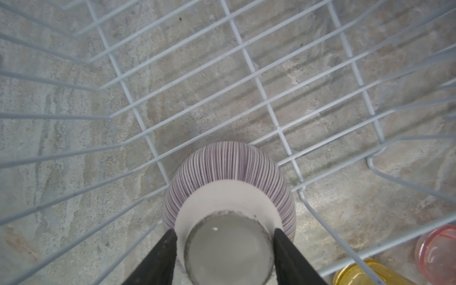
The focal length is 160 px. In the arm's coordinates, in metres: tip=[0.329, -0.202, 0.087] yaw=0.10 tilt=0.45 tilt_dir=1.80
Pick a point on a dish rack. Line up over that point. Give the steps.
Dish rack: at (368, 252)
Where the gripper would land: (223, 238)
Offset right in the image ≈ 0.095 m
Offset up in the image ≈ -0.015 m
Image right, in the arm's axes = (cos(yaw), sin(yaw)) = (cos(0.10), sin(0.10)) = (0.995, 0.100)
Image up, in the arm's axes = (-sin(yaw), cos(yaw)) = (-0.100, 0.995)
Move = offset right × image right + offset up × image up = 0.095 × (0.995, 0.100) + (-0.015) × (-0.100, 0.995) = (0.096, -0.005) m
Goal = tip + move = (0.329, -0.202) + (0.096, -0.005) = (0.425, -0.207) m
Distance to move = √(0.096² + (-0.005)²) = 0.096 m
Lined up before moving (within 0.02 m)? 0.096 ≥ 0.02, so no
